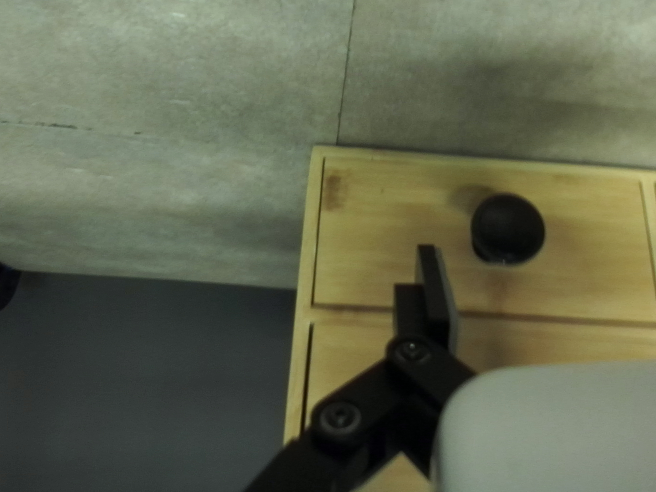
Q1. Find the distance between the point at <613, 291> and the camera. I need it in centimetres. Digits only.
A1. 20.8

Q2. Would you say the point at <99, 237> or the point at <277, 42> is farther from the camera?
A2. point at <99, 237>

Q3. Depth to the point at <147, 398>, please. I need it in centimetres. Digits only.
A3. 53.2

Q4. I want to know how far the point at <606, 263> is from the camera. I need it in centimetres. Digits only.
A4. 21.2

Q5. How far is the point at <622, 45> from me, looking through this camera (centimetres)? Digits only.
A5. 15.9

